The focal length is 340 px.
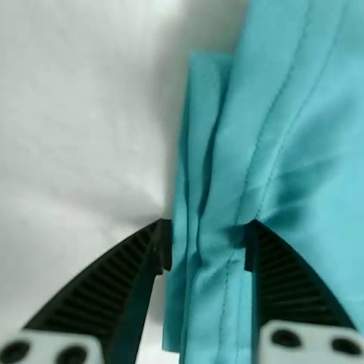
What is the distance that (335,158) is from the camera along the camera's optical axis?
12.7 centimetres

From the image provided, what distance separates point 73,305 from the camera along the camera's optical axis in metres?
0.089

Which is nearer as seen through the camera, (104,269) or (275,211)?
(104,269)

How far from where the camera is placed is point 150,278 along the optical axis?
0.368 ft

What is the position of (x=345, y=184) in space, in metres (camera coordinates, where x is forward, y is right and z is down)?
(0.134, 0.064, 0.001)

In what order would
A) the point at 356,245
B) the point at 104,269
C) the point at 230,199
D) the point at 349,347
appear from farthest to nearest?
the point at 356,245 > the point at 230,199 > the point at 104,269 > the point at 349,347

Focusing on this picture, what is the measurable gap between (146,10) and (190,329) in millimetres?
119

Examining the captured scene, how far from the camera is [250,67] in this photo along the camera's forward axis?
0.109m

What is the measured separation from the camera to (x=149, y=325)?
0.159m

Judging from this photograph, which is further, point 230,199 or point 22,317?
point 22,317

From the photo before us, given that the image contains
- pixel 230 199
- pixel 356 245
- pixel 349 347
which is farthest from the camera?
pixel 356 245

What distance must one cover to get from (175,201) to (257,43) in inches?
2.44

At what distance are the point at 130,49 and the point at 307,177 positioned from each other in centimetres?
7.9

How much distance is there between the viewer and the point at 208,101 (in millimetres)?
114

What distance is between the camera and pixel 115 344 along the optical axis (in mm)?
79

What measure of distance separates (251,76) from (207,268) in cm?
7.4

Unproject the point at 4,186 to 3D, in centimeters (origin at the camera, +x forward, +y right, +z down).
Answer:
(12.6, -6.4, 0.2)

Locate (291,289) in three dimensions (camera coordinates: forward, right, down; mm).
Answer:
(93, 30, 29)

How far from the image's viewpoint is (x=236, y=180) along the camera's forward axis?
12.3 centimetres

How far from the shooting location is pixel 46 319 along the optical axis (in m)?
0.084

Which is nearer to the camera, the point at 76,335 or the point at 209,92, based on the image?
the point at 76,335

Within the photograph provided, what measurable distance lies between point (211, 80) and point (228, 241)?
6.2 centimetres
